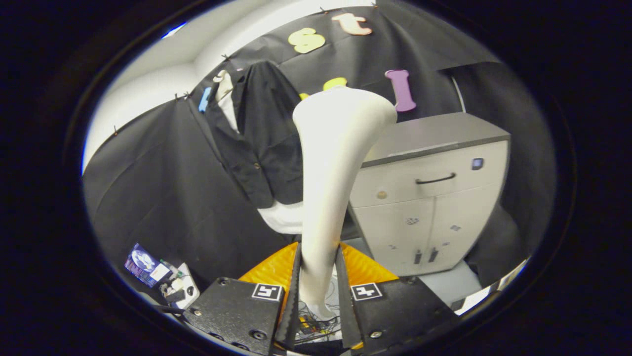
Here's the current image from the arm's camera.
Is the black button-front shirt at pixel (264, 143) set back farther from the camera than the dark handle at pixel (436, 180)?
yep

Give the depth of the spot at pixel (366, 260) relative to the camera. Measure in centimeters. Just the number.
10.0

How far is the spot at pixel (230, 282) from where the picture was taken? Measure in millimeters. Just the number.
58

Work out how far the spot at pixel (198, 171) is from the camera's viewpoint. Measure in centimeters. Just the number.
96.8

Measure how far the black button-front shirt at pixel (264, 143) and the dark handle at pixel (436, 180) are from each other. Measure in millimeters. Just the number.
488

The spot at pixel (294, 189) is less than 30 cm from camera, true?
nope

